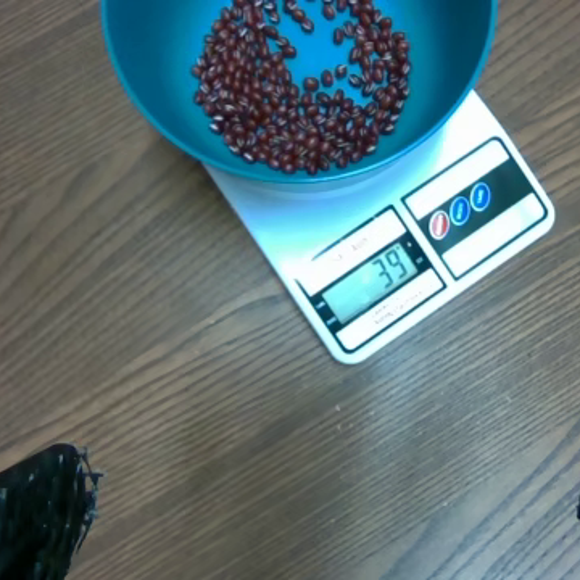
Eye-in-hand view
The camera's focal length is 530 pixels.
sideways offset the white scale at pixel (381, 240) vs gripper right: 0.9 inches
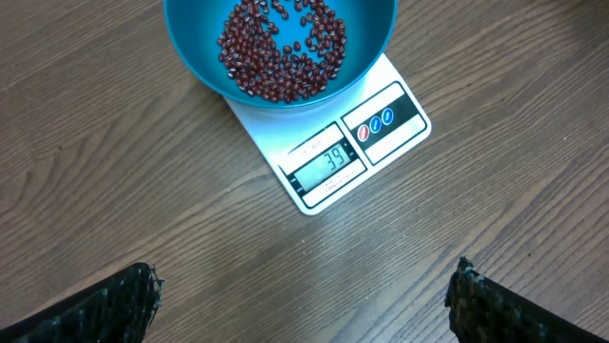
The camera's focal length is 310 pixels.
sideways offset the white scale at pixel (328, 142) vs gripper right: 0.9 inches
